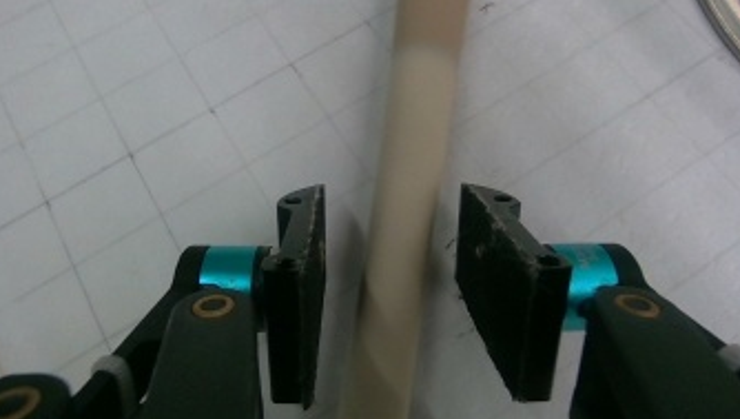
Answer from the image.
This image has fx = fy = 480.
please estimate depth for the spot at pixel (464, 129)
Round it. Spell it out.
Twelve centimetres.
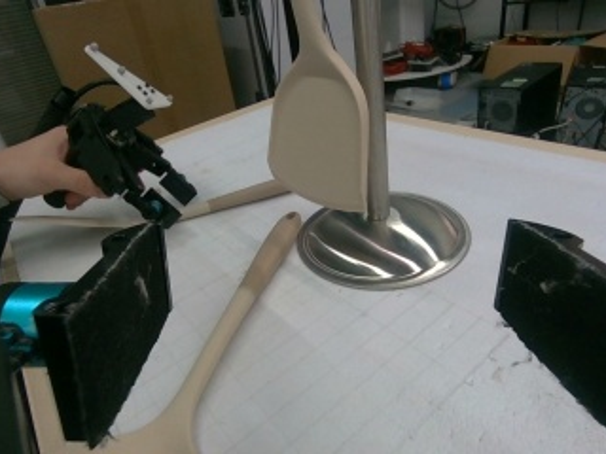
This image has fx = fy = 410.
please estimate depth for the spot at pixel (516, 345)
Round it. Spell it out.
Twenty-five centimetres.
